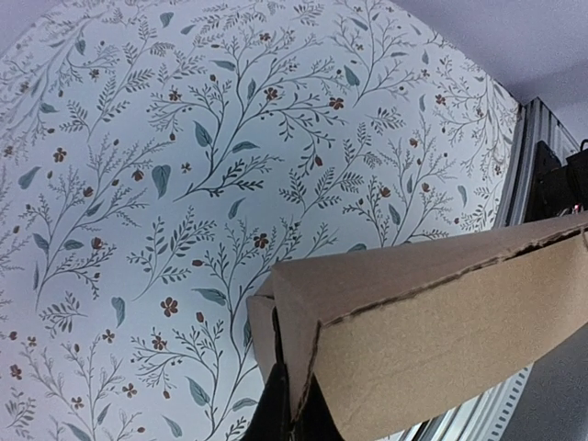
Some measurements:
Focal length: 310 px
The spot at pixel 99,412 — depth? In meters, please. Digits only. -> 0.220
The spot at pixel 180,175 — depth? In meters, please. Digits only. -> 0.290
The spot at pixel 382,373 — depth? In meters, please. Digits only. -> 0.101
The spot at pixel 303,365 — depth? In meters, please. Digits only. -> 0.084
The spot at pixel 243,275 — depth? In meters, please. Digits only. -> 0.280
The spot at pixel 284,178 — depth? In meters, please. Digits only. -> 0.309
